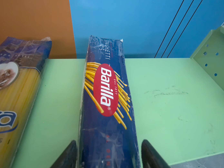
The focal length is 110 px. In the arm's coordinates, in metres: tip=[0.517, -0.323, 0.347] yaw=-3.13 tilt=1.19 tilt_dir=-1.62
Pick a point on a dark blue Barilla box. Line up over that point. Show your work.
Dark blue Barilla box: at (106, 107)
Going straight down, the gripper lands at: (108, 148)
Gap right in the image ~ -0.003 m
Gap up in the image ~ 0.039 m
Image right, in the arm's axes = (cos(yaw), sin(yaw)) = (cos(-3.13), sin(-3.13)) = (-1.000, -0.012)
Image up, in the arm's axes = (-sin(yaw), cos(yaw)) = (0.012, -1.000)
Move = gap right * image right + gap up * image up = -0.003 * (-1.000, -0.012) + 0.039 * (0.012, -1.000) = (0.003, -0.039) m
New position = tip + move = (0.517, -0.323) + (0.003, -0.039) = (0.520, -0.362) m
Distance to move = sqrt(0.003**2 + (-0.039)**2) = 0.039 m
Lined up before the move (within 0.02 m)? 0.039 >= 0.02, so no
